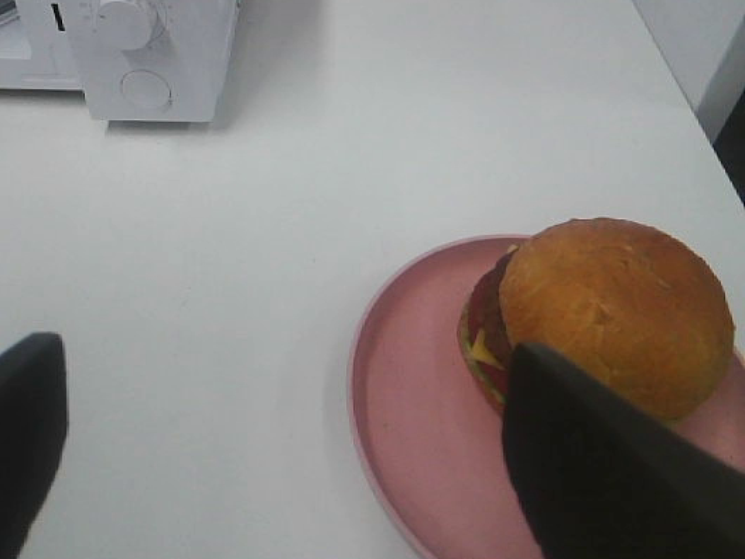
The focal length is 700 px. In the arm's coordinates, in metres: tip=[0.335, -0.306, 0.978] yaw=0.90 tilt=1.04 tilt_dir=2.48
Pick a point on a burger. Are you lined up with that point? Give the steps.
Burger: at (611, 316)
Where the gripper would land, going straight down: below the image
Error right in the image ≈ 0.134 m
Error up in the image ≈ 0.095 m
Image right, in the arm's axes = (cos(yaw), sin(yaw)) = (cos(0.90), sin(0.90)) = (0.622, 0.783)
Image up, in the arm's axes = (-sin(yaw), cos(yaw)) = (-0.783, 0.622)
Move = error right × image right + error up × image up = 0.134 × (0.622, 0.783) + 0.095 × (-0.783, 0.622) = (0.009, 0.164) m
Target = tip + move = (0.335, -0.306) + (0.009, 0.164) = (0.344, -0.142) m
Distance to move = √(0.009² + 0.164²) = 0.164 m
Lined up (within 0.02 m)? 0.164 ≥ 0.02, so no
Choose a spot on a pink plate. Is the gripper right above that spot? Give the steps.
Pink plate: at (406, 415)
Where the gripper would land, going straight down: below the image
Error right in the image ≈ 0.060 m
Error up in the image ≈ 0.088 m
Image right, in the arm's axes = (cos(yaw), sin(yaw)) = (cos(0.90), sin(0.90)) = (0.622, 0.783)
Image up, in the arm's axes = (-sin(yaw), cos(yaw)) = (-0.783, 0.622)
Move = error right × image right + error up × image up = 0.060 × (0.622, 0.783) + 0.088 × (-0.783, 0.622) = (-0.032, 0.102) m
Target = tip + move = (0.335, -0.306) + (-0.032, 0.102) = (0.303, -0.204) m
Distance to move = √((-0.032)² + 0.102²) = 0.107 m
Lined up (within 0.02 m)? 0.107 ≥ 0.02, so no
